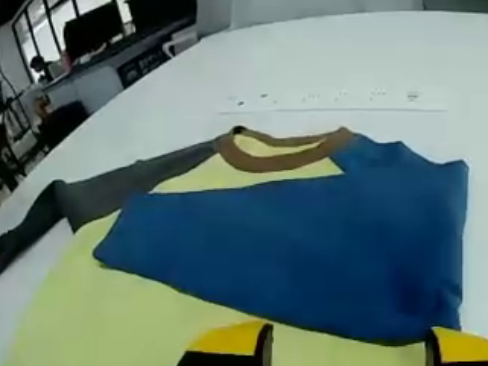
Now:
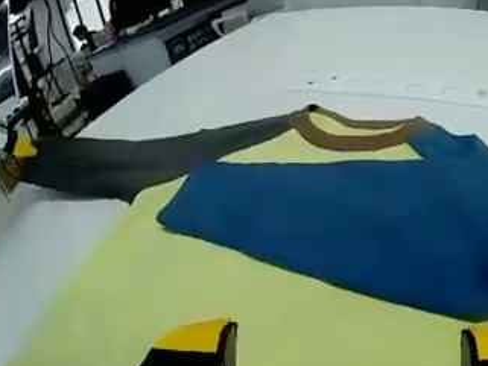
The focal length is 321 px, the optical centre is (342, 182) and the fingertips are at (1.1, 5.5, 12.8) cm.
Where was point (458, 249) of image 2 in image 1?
[378, 267]
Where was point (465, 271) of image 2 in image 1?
[385, 290]
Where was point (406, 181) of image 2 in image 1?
[327, 198]
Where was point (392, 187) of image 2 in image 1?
[313, 206]
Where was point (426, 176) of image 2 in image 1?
[347, 191]
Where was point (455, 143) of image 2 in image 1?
[379, 152]
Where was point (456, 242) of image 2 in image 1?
[377, 259]
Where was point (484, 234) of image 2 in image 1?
[405, 247]
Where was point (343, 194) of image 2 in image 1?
[264, 217]
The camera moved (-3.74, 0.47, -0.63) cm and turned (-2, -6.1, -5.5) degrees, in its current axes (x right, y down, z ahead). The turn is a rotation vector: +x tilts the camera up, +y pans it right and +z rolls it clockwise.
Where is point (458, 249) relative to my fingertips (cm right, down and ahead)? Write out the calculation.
Match in image 1: (378, 267)
Lens distortion: too large to triangulate
Depth ~ 18.8 cm
Right of the camera ~ 7.2 cm
Down from the camera ~ 4.2 cm
Offset = (right, down, depth) - fingertips = (7.2, 4.2, 18.8) - (1.1, 5.5, 12.8) = (6.1, -1.3, 6.0) cm
If I closed now, would that point be between the fingertips? no
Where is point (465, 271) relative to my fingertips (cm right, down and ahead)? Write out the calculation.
Match in image 1: (385, 290)
Lens distortion: too large to triangulate
Depth ~ 17.6 cm
Right of the camera ~ 7.4 cm
Down from the camera ~ 5.2 cm
Offset = (right, down, depth) - fingertips = (7.4, 5.2, 17.6) - (1.1, 5.5, 12.8) = (6.3, -0.3, 4.8) cm
If I closed now, would that point be between the fingertips? no
